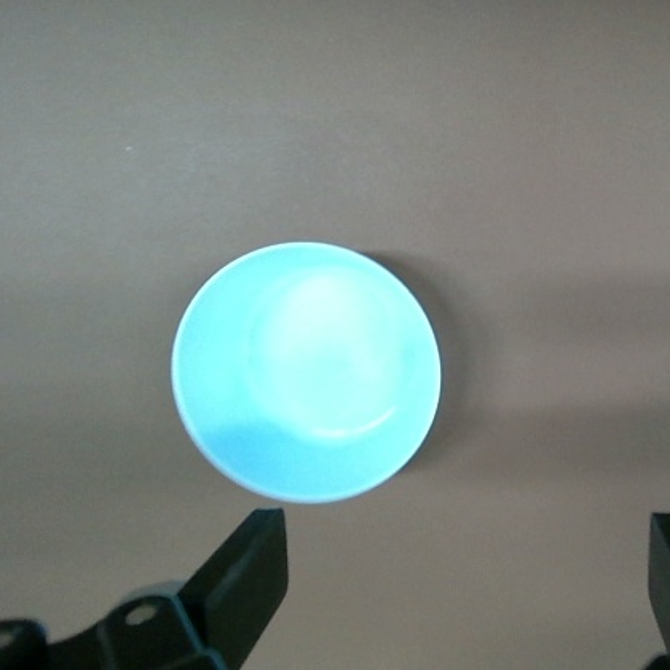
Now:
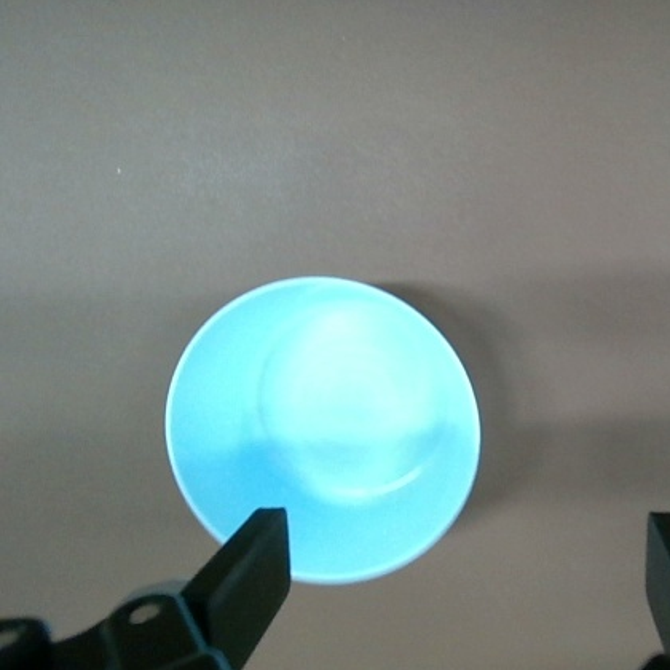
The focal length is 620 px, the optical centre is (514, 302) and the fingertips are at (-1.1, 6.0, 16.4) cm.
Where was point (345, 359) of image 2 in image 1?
[327, 317]
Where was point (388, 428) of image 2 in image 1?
[362, 379]
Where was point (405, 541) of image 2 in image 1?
[374, 472]
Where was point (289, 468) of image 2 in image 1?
[277, 412]
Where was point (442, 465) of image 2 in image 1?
[408, 410]
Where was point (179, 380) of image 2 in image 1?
[183, 332]
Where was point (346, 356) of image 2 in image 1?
[328, 314]
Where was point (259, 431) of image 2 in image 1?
[251, 380]
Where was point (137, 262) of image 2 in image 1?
[144, 229]
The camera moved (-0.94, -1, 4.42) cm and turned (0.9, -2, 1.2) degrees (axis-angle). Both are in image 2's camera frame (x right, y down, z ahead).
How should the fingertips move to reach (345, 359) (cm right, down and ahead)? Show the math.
Match in image 1: (327, 317)
Lens distortion: small
Corrected for the turn = (327, 317) rotated by (-0.9, 2, -1.2) degrees = (351, 330)
Parallax in y = 330 − 359 = -29 px
Pixels from centre = 330 − 302 = 28 px
Depth = (focal length × move down − pixels from centre × move ahead) / parallax = (620 × (-1) − 28 × 4.42) / (-29) = (-620 − 123.76) / (-29) = -743.76 / (-29) = 25.6 cm
Right of the camera = (x − centre x) × depth / focal length = (345 − 514) × 25.6 / 620 = -7.0 cm
Down from the camera = (y − centre y) × depth / focal length = (359 − 302) × 25.6 / 620 = 2.4 cm
Offset = (right, down, depth) − fingertips = (-7.0, 2.4, 25.6) − (-1.1, 6.0, 16.4) = (-5.9, -3.6, 9.2) cm
Is that point where the fingertips would close? no
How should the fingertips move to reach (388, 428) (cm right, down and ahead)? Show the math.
Match in image 1: (362, 379)
Lens distortion: small
Corrected for the turn = (362, 379) rotated by (-0.9, 2, -1.2) degrees = (386, 391)
Parallax in y = 391 − 428 = -37 px
Pixels from centre = 391 − 302 = 89 px
Depth = (focal length × move down − pixels from centre × move ahead) / parallax = (620 × (-1) − 89 × 4.42) / (-37) = (-620 − 393.38) / (-37) = -1013.38 / (-37) = 27.4 cm
Right of the camera = (x − centre x) × depth / focal length = (388 − 514) × 27.4 / 620 = -5.6 cm
Down from the camera = (y − centre y) × depth / focal length = (428 − 302) × 27.4 / 620 = 5.6 cm
Offset = (right, down, depth) − fingertips = (-5.6, 5.6, 27.4) − (-1.1, 6.0, 16.4) = (-4.5, -0.4, 11.0) cm
Is that point where the fingertips would close? no
